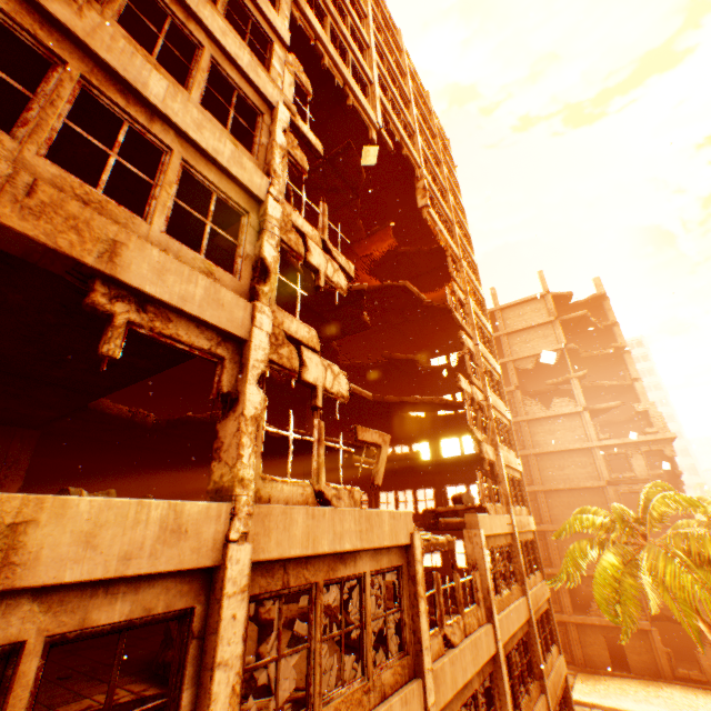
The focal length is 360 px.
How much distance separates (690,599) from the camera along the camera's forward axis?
12.7 m

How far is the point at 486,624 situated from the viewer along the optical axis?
1044 cm

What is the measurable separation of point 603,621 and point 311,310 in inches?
1214

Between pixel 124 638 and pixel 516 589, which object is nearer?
pixel 124 638

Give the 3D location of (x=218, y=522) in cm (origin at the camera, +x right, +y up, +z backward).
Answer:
(-166, -202, -430)

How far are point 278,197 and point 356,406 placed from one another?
45.0ft

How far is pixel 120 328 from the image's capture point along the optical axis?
13.4ft

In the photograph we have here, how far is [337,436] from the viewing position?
76.4 feet

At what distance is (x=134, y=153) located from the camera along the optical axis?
6148mm

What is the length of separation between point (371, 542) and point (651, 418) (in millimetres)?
32020

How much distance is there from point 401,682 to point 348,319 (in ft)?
42.8

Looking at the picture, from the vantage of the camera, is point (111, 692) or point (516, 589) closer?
point (111, 692)

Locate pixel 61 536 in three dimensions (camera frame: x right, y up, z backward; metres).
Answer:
(-2.55, -1.57, -3.08)

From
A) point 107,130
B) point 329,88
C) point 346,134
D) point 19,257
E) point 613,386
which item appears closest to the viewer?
point 19,257

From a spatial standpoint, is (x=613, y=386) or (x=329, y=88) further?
(x=613, y=386)

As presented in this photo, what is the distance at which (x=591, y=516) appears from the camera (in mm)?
17156

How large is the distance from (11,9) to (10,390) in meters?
7.11

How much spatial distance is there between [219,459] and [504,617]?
39.6ft

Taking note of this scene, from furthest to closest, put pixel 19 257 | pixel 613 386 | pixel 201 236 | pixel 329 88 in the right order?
pixel 613 386 → pixel 329 88 → pixel 201 236 → pixel 19 257

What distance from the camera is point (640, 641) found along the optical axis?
81.2ft

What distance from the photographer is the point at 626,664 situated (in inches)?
1020

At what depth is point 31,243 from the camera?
3.56 metres

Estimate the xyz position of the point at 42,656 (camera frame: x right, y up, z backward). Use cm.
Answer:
(-257, -247, -292)
